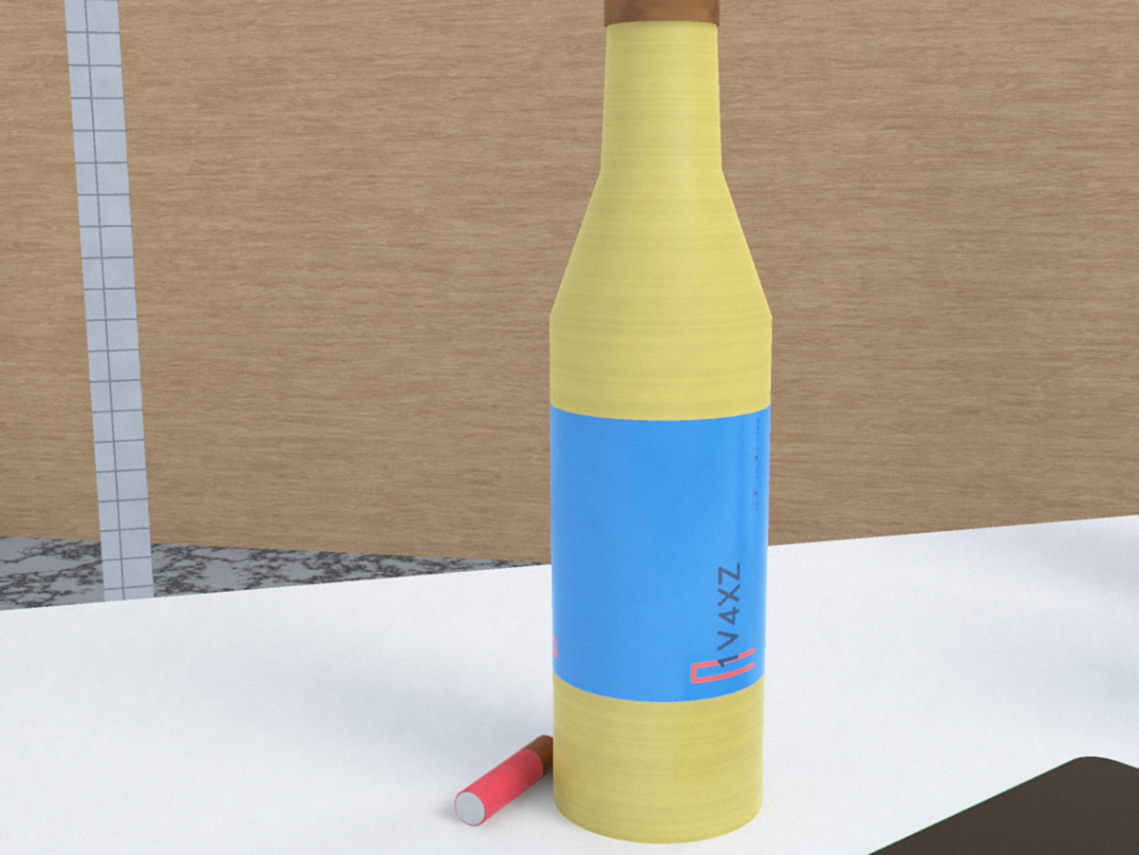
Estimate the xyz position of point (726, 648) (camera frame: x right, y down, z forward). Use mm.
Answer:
(41, 58, 380)

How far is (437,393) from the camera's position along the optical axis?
347.3 centimetres

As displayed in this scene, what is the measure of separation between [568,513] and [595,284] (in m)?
0.06

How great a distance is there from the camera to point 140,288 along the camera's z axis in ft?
11.72

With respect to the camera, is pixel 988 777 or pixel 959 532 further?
pixel 959 532

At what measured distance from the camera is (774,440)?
10.943 ft

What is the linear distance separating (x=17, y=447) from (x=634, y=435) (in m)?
3.65

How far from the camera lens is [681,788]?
15.04 inches

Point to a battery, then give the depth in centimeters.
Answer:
(505, 782), 40.3 centimeters

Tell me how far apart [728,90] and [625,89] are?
2943 millimetres

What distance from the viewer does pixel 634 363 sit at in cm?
36.2

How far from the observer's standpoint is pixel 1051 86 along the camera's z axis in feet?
10.12

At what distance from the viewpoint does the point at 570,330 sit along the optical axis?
37.2 cm

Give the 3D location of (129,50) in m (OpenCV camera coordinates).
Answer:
(-1.061, -0.907, 3.466)

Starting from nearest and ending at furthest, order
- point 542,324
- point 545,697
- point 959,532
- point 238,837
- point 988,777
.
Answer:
point 238,837 → point 988,777 → point 545,697 → point 959,532 → point 542,324

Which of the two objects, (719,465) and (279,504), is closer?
(719,465)

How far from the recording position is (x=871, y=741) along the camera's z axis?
0.45 m

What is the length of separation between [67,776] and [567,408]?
192 mm
